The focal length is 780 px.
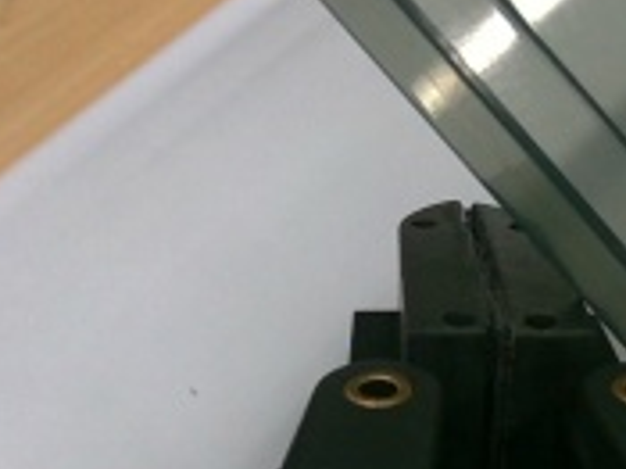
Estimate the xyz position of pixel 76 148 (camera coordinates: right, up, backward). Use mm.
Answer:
(-51, 19, -183)

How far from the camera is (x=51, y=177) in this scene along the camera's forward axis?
180 millimetres

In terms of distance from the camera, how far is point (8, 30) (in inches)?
9.96

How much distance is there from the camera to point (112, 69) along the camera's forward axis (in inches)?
8.94

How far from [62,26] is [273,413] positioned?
16.0 cm

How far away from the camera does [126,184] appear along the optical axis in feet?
0.566

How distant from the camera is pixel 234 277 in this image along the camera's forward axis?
15.0 centimetres

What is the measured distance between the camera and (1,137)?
0.735ft

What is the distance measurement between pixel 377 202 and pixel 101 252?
0.188 ft

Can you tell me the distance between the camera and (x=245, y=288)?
148 mm

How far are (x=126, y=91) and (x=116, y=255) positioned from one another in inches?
1.81

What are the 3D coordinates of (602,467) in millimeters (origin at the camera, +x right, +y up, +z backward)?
(27, -21, -67)

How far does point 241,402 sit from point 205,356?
1.3cm

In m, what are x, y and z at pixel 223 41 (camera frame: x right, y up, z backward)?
(-0.020, 0.044, -0.189)

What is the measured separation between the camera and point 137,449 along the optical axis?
13.6 centimetres

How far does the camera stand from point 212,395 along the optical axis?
0.137 meters
